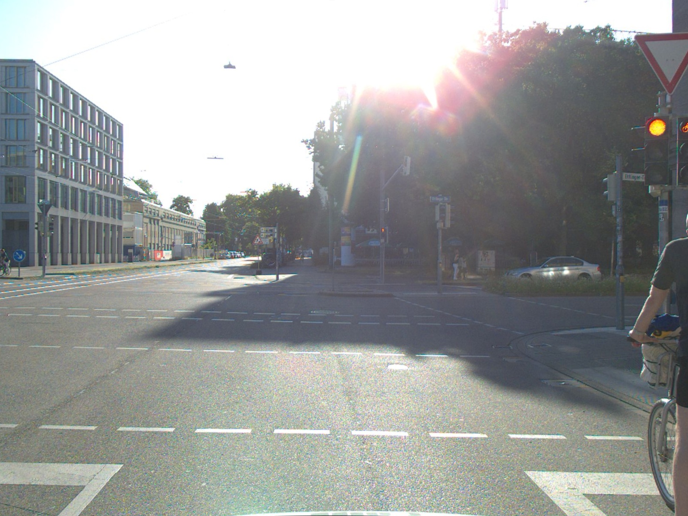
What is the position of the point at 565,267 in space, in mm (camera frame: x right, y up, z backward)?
(10486, -441, -33107)

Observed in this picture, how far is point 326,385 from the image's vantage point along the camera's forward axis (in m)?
8.47

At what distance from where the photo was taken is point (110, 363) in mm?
9639

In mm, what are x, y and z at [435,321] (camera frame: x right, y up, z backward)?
(2204, -1457, -16796)

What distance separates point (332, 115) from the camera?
51.3 metres

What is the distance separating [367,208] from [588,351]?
34.6 metres

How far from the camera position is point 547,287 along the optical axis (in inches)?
972

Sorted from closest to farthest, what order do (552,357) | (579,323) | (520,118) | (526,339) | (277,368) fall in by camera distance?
1. (277,368)
2. (552,357)
3. (526,339)
4. (579,323)
5. (520,118)

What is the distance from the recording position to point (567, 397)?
8.13 m

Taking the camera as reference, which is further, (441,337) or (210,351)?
(441,337)

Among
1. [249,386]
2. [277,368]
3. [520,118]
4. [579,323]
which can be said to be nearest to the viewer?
[249,386]

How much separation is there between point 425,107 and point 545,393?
125ft

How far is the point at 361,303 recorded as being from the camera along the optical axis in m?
21.6

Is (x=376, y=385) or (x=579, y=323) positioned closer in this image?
(x=376, y=385)

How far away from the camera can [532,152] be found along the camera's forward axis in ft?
139

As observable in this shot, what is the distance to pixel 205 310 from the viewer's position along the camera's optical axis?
1832 centimetres

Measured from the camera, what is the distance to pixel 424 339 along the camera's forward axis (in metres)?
13.5

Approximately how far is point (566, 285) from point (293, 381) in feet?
60.8

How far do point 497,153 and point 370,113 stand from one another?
1355 cm

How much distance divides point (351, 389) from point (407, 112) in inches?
1521

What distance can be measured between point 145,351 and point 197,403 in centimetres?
396

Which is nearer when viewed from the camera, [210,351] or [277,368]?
[277,368]

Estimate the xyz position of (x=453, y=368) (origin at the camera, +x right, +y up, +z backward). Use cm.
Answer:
(159, -152, -1010)
